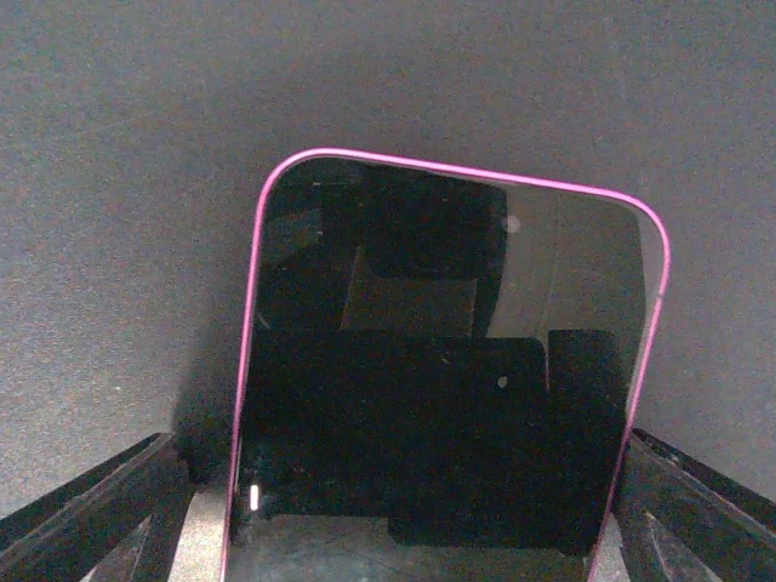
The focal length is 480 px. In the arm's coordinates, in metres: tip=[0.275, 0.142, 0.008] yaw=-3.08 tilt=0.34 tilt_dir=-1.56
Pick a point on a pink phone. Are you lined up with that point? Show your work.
Pink phone: pixel (448, 364)
Going straight down, the gripper lands at: (396, 457)
Offset right in the image ≈ 0.009 m
Offset up in the image ≈ 0.020 m
Image right, in the arm's axes = (cos(yaw), sin(yaw)) = (cos(-3.08), sin(-3.08)) = (-0.998, -0.062)
Image up, in the arm's axes = (-sin(yaw), cos(yaw)) = (0.062, -0.998)
Move = offset right × image right + offset up × image up = 0.009 × (-0.998, -0.062) + 0.020 × (0.062, -0.998) = (-0.008, -0.021) m
New position = tip + move = (0.275, 0.142) + (-0.008, -0.021) = (0.267, 0.121) m
Distance to move = √((-0.008)² + (-0.021)²) = 0.022 m
Lined up (within 0.02 m)? 0.022 ≥ 0.02, so no
